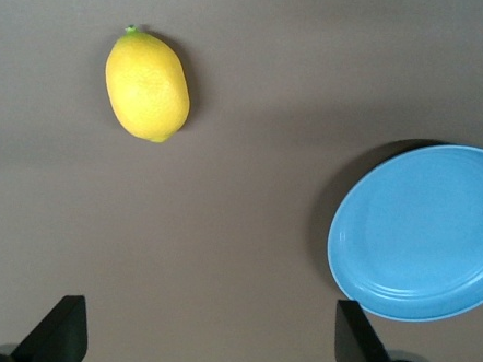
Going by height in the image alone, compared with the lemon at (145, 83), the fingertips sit lower.
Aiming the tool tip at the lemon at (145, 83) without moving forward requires 5.9 centimeters to the left and 10.5 centimeters up.
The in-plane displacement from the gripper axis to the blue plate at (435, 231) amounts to 20.6 centimeters to the right and 3.1 centimeters down.
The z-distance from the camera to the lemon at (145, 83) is 31.6 centimeters.
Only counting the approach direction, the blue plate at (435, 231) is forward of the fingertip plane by 25.5 centimeters.
